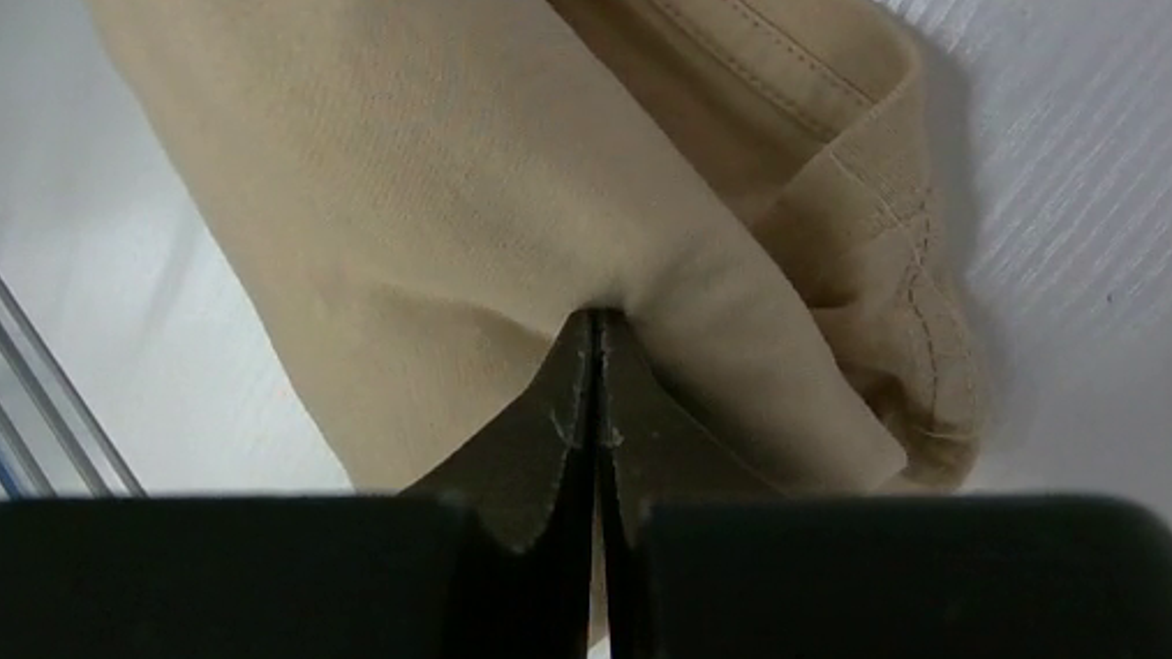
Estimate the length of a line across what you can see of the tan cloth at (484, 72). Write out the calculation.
Real size: about 15.5 cm
Edge pixels: (123, 72), (916, 72)
Apparent size = 916 - 123 = 793 px
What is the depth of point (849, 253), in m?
0.16
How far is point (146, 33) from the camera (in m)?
0.17
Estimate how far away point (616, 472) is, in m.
0.09
